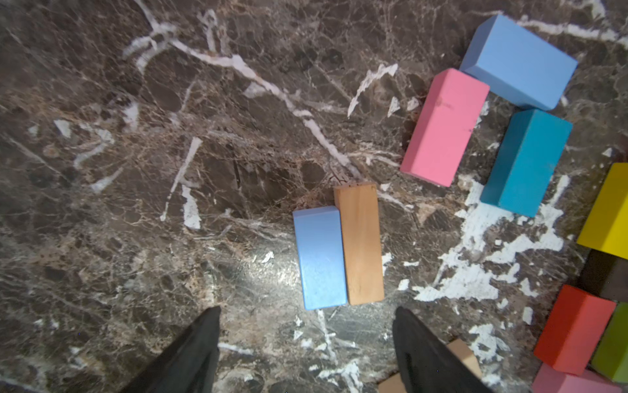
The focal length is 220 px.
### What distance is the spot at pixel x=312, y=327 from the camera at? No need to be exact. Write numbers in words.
one hundred sixty-four millimetres

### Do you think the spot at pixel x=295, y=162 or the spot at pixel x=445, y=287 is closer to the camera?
the spot at pixel x=295, y=162

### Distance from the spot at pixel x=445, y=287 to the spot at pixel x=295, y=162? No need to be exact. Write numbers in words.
one hundred forty-four millimetres

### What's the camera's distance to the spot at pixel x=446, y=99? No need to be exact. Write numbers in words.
one hundred twenty-nine millimetres

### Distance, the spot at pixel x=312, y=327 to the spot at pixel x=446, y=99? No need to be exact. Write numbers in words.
one hundred sixty-eight millimetres

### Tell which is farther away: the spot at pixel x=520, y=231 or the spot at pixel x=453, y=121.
the spot at pixel x=520, y=231

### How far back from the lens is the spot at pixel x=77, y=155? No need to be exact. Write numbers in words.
one hundred thirty-three millimetres

